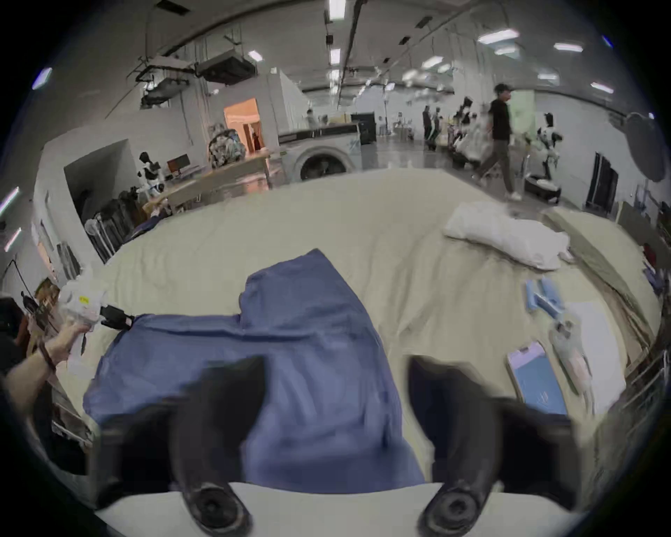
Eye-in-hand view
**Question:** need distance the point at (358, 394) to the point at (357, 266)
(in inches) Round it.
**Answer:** 9 inches

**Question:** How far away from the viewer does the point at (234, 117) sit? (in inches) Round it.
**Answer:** 177 inches

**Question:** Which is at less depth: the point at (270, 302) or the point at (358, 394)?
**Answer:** the point at (358, 394)

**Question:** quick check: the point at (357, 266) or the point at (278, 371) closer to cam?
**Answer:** the point at (278, 371)

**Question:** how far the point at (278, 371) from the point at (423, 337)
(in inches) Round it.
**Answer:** 8 inches

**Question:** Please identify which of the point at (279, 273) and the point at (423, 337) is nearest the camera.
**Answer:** the point at (423, 337)

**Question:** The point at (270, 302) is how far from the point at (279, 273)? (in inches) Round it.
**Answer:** 3 inches

